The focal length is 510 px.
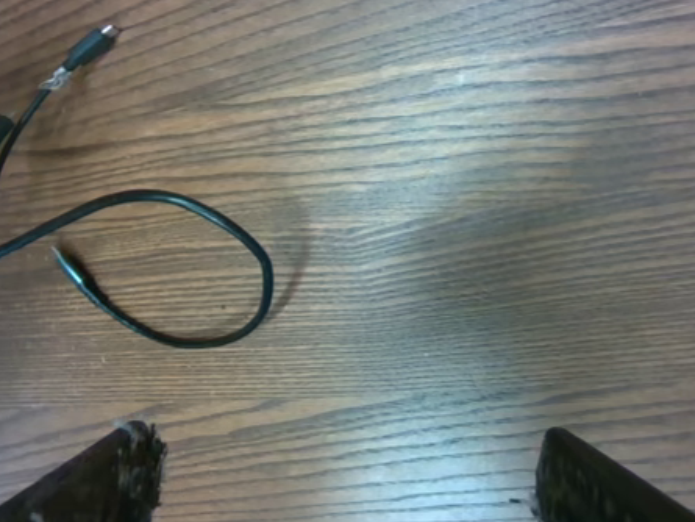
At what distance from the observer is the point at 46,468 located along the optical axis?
1.118 feet

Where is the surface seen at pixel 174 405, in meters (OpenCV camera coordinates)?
(-0.104, 0.087, 0.304)

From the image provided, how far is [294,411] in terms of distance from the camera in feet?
0.94

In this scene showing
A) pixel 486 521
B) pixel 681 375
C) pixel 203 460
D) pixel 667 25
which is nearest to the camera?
pixel 667 25

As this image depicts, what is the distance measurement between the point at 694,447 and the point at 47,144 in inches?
14.74

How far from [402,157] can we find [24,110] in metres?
0.22

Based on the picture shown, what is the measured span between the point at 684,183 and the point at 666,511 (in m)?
0.20

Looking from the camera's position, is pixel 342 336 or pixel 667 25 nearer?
pixel 667 25

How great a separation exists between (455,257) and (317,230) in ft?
0.23

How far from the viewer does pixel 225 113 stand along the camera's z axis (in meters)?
0.26

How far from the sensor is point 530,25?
21.9 centimetres

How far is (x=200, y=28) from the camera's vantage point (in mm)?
256

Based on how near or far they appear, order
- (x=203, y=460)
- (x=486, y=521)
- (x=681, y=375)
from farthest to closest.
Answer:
(x=203, y=460) > (x=486, y=521) > (x=681, y=375)

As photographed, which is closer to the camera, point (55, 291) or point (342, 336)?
point (342, 336)

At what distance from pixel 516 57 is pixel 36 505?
9.06 inches

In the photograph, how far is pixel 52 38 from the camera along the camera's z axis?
27.7 cm

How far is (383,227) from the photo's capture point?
252 millimetres

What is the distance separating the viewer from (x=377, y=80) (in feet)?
0.79

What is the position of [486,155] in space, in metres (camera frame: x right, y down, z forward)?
(0.064, -0.049, 0.234)

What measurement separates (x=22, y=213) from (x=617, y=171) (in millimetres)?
324

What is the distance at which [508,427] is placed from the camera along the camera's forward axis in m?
0.26

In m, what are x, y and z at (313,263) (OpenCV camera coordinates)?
(-0.018, 0.001, 0.265)

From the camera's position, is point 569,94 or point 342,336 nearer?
point 569,94
